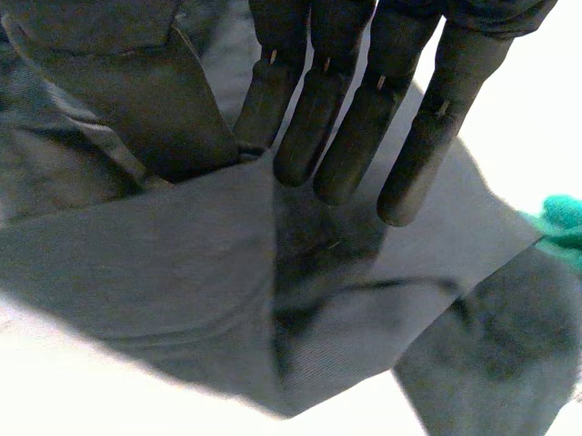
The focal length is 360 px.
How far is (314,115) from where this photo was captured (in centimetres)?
13.1

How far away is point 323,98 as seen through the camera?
0.426ft

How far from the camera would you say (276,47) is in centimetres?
12.5

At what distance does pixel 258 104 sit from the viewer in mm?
130

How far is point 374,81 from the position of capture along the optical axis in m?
0.127

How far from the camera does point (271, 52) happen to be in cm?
12.7

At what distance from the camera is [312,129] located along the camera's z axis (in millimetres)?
132

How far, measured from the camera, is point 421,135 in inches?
4.75
